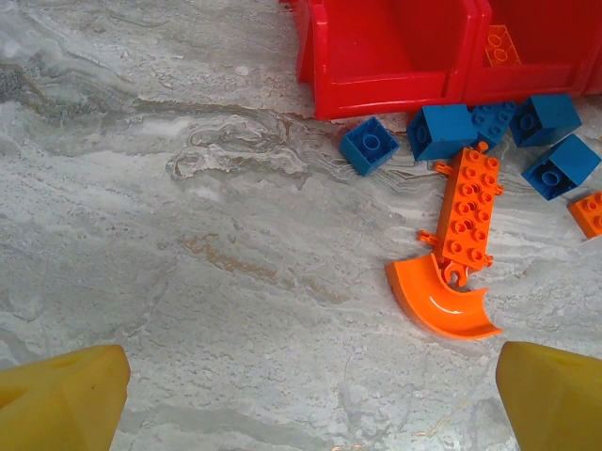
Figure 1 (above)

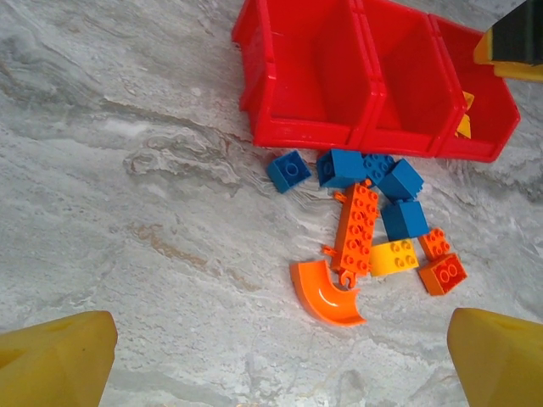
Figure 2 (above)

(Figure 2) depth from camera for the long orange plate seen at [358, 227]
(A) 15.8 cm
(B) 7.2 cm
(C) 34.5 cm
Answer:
(C)
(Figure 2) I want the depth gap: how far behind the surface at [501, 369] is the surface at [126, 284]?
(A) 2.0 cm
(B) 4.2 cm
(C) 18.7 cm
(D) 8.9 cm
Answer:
(C)
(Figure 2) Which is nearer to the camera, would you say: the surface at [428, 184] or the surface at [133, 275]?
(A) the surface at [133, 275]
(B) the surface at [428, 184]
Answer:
(A)
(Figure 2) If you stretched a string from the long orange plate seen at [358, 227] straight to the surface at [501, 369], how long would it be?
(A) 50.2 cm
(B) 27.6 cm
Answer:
(B)
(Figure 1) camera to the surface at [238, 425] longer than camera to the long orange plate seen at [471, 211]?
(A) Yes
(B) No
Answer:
(B)
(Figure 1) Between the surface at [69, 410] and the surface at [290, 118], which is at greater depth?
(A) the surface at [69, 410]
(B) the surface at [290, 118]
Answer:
(B)
